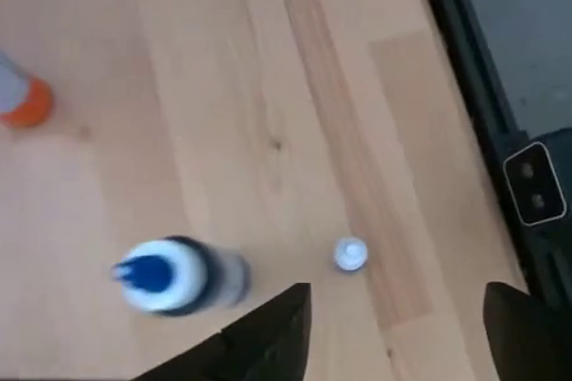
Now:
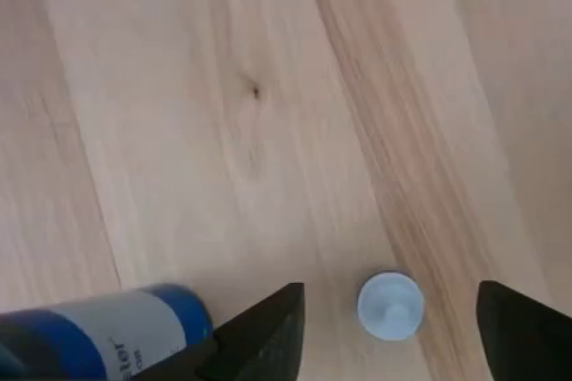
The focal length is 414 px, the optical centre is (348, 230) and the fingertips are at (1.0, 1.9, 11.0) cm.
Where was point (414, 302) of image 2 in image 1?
[362, 251]
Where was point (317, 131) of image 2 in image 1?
[312, 169]
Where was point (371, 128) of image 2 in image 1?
[342, 168]
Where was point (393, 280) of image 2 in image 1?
[351, 241]
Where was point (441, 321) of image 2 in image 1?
[378, 270]
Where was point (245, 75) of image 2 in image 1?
[272, 138]
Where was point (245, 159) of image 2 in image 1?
[271, 183]
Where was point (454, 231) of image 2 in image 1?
[385, 221]
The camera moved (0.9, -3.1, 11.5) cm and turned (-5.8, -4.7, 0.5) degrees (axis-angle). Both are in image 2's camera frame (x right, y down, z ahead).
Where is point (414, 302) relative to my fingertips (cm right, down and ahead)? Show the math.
Match in image 1: (362, 251)
Lens distortion: small
Without the rotation = (362, 251) rotated by (5.8, 4.7, -0.5) degrees = (396, 209)
Parallax in y = 209 - 302 = -93 px
Pixels from centre = 209 - 230 = -21 px
Depth = (focal length * move down - pixels from centre * move ahead) / parallax = (414 * (-3.1) - (-21) * 11.5) / (-93) = (-1283.4 - (-241.5)) / (-93) = -1041.9 / (-93) = 11.2 cm
Right of the camera = (x - centre x) * depth / focal length = (414 - 348) * 11.2 / 414 = 1.8 cm
Down from the camera = (y - centre y) * depth / focal length = (302 - 230) * 11.2 / 414 = 1.9 cm
Offset = (right, down, depth) - fingertips = (1.8, 1.9, 11.2) - (1.0, 1.9, 11.0) = (0.8, 0.0, 0.2) cm
If I closed now, would that point be between the fingertips? yes
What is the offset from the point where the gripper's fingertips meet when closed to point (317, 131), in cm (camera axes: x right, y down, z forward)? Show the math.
Match in image 1: (312, 169)
Lens distortion: small
Without the rotation = (312, 169) rotated by (5.8, 4.7, -0.5) degrees = (345, 126)
Parallax in x = 345 - 317 = 28 px
Pixels from centre = 345 - 348 = -3 px
Depth = (focal length * move right - pixels from centre * move ahead) / parallax = (414 * 0.9 - (-3) * 11.5) / 28 = (372.6 - (-34.5)) / 28 = 407.1 / 28 = 14.5 cm
Right of the camera = (x - centre x) * depth / focal length = (317 - 348) * 14.5 / 414 = -1.1 cm
Down from the camera = (y - centre y) * depth / focal length = (131 - 230) * 14.5 / 414 = -3.5 cm
Offset = (right, down, depth) - fingertips = (-1.1, -3.5, 14.5) - (1.0, 1.9, 11.0) = (-2.1, -5.4, 3.5) cm
If I closed now, would that point be between the fingertips? no
